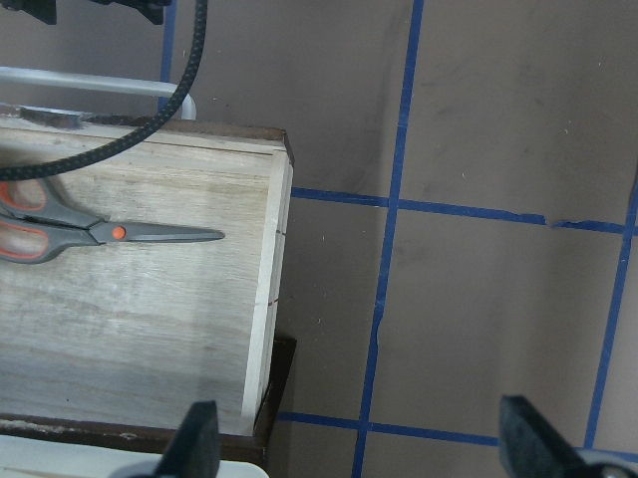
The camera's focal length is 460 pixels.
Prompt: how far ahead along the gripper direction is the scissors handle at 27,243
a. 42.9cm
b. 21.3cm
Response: b

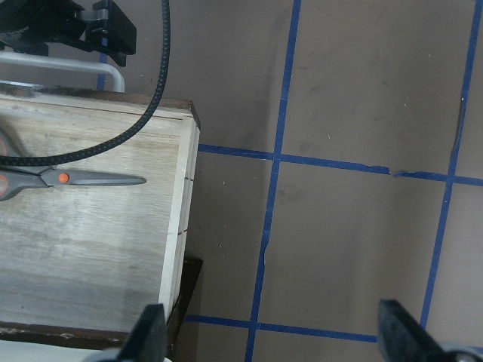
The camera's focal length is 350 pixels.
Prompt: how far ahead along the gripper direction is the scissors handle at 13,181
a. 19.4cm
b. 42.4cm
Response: a

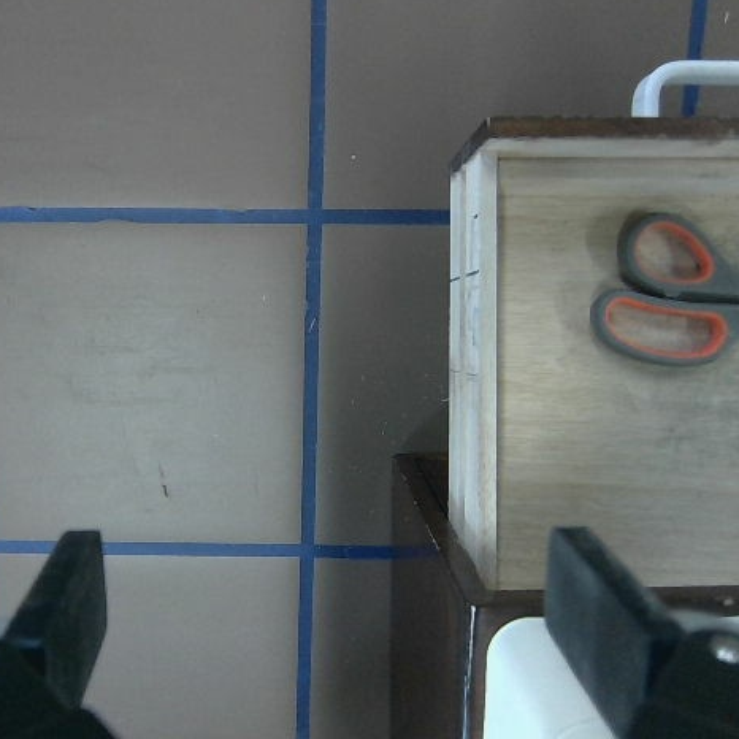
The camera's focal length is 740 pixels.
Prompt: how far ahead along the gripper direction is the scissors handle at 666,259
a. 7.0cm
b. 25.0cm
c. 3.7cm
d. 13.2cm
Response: b

